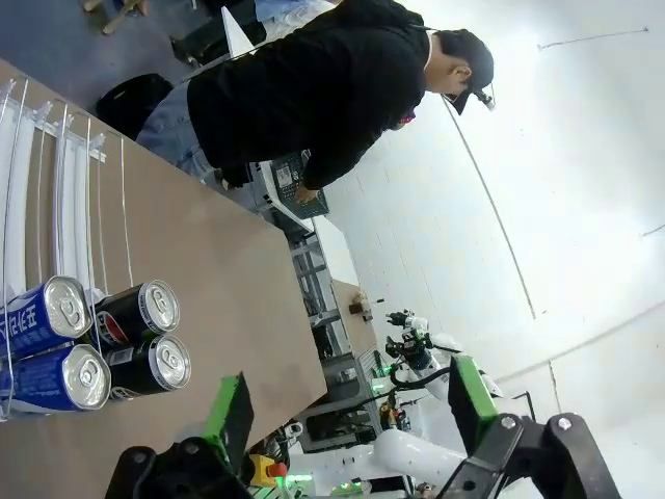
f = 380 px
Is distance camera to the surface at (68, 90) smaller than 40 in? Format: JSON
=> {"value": false}
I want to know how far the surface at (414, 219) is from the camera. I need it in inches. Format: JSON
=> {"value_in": 155.7}
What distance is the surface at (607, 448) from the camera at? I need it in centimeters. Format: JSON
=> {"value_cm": 277.1}
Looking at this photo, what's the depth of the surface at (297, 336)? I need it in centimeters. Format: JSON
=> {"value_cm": 113.2}
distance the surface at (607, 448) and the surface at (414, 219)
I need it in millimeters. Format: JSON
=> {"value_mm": 3284}
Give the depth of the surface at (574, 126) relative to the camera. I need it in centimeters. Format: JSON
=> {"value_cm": 354.2}
